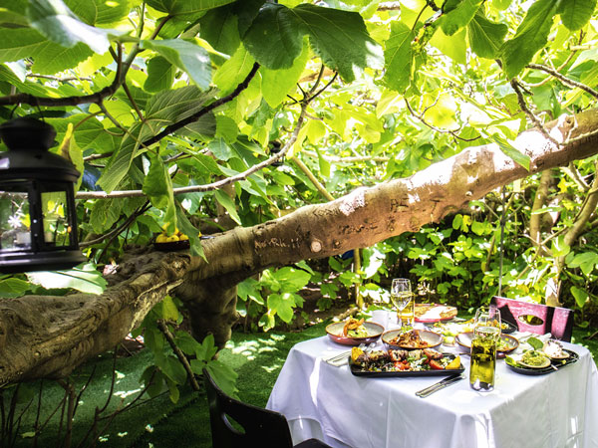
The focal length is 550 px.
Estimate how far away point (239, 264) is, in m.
1.975
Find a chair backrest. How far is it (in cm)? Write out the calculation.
Location: (541, 314)
Edges: (490, 302), (572, 328)
Size in the image = √((572 − 490)² + (328 − 302)²) = 86 px
Actual size ≈ 37.6 cm
Distance from the camera = focal length × actual size ÷ size in the image = 550 × 37.6 ÷ 86 = 240.5 cm
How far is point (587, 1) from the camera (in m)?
0.822
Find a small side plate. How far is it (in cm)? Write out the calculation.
Location: (549, 367)
Edges: (511, 369), (578, 358)
Size in the image = √((578 − 511)² + (369 − 358)²) = 68 px
Actual size ≈ 23.4 cm
Distance from the camera = focal length × actual size ÷ size in the image = 550 × 23.4 ÷ 68 = 189.3 cm
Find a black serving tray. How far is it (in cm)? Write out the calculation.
Location: (407, 372)
Edges: (351, 372), (464, 369)
Size in the image = √((464 − 351)² + (372 − 369)²) = 113 px
Actual size ≈ 38.2 cm
Distance from the camera = focal length × actual size ÷ size in the image = 550 × 38.2 ÷ 113 = 185.9 cm
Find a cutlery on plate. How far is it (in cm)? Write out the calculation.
Location: (439, 385)
Edges: (416, 394), (463, 375)
Size in the image = √((463 − 416)² + (394 − 375)²) = 51 px
Actual size ≈ 16.3 cm
Distance from the camera = focal length × actual size ÷ size in the image = 550 × 16.3 ÷ 51 = 175.8 cm
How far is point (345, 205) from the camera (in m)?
1.854
